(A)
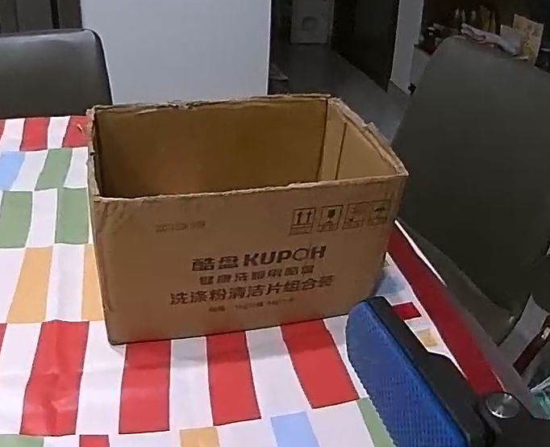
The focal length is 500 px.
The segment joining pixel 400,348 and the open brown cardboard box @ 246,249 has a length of 26.1 cm.
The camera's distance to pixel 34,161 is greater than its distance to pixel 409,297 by 13.1 cm.
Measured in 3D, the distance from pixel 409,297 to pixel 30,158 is 50.8 cm.
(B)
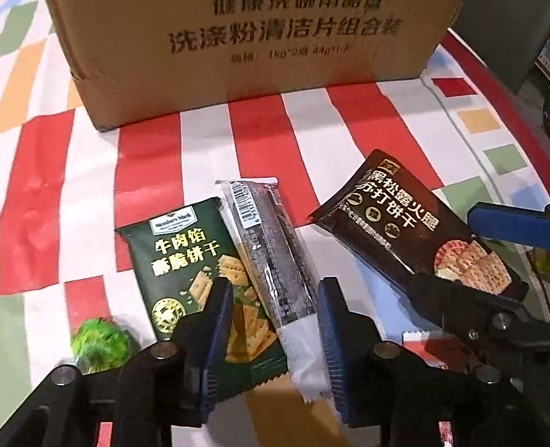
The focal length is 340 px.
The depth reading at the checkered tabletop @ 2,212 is 15.0 cm.
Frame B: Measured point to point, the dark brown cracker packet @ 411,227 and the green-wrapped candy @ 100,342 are 14.5 cm apart.
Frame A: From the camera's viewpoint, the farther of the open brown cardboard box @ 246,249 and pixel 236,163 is pixel 236,163.
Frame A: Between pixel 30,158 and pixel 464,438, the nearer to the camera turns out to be pixel 464,438.
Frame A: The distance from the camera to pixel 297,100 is 45.9 cm.
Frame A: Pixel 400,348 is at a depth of 10.2 cm.
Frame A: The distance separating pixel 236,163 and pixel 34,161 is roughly 31.2 cm.
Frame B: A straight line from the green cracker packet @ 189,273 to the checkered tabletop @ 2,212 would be 12.4 cm long.
